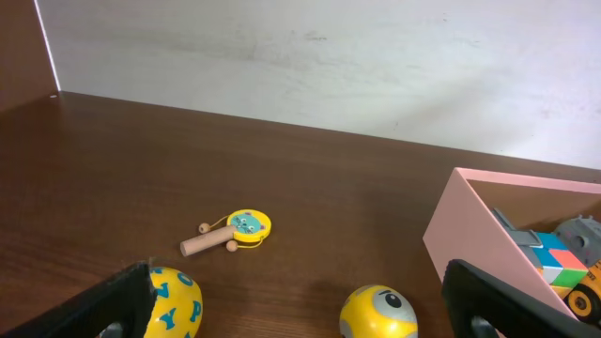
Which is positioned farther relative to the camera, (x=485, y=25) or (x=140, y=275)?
(x=485, y=25)

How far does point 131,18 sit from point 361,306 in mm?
619

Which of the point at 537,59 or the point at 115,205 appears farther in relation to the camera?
the point at 537,59

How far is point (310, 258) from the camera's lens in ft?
1.070

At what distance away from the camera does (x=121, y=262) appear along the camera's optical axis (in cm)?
29.3

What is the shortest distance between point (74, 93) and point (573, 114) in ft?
3.285

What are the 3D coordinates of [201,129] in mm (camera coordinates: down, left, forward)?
(-75, 185, 563)

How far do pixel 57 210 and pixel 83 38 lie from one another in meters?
0.413

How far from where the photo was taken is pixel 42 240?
303 mm

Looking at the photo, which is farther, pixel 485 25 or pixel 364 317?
pixel 485 25

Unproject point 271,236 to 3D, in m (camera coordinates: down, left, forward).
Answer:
(0.076, 0.034, 0.349)

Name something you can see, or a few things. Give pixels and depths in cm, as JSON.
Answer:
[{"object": "wooden handle", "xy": [230, 233], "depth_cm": 32.4}, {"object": "box wall", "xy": [470, 234], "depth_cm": 28.3}, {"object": "eye", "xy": [393, 301], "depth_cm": 22.3}]

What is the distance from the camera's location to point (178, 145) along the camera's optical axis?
19.59 inches

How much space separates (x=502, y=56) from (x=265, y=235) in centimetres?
52.0

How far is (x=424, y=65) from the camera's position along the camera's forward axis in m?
0.553

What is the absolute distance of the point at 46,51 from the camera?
0.595 meters

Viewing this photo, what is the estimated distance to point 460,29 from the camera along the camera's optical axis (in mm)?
519

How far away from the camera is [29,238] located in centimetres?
30.2
